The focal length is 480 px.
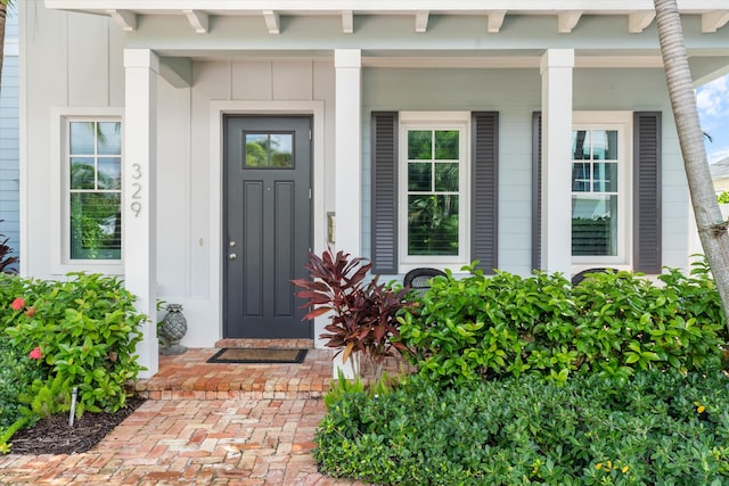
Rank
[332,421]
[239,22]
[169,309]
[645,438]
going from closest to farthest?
[645,438]
[332,421]
[239,22]
[169,309]

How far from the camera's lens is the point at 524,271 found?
4.82 metres

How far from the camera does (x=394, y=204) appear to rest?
481 centimetres

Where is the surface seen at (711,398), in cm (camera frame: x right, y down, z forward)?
(179, 80, 247)

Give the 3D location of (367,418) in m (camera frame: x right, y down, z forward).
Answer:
(0.02, 0.97, 2.66)

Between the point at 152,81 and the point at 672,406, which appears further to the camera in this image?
the point at 152,81

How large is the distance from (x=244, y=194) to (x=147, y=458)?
2.72 m

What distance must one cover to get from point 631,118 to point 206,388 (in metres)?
4.66

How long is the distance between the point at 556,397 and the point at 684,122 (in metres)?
1.72

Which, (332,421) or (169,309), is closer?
(332,421)

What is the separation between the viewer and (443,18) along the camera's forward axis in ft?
12.1

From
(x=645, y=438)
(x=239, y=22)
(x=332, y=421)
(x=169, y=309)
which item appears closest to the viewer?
(x=645, y=438)

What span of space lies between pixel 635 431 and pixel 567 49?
2766 millimetres

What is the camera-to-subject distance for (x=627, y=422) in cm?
229

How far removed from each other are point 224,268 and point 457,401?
2.96 m

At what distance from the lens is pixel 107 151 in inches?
189

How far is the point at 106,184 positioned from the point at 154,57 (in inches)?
63.5

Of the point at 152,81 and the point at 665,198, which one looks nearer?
the point at 152,81

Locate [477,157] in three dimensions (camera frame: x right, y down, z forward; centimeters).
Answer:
(113, -85, 478)

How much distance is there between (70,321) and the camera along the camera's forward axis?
10.6 feet

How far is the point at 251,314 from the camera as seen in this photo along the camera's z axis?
192 inches

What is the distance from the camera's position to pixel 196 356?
14.6ft

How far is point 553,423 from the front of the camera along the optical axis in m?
2.35
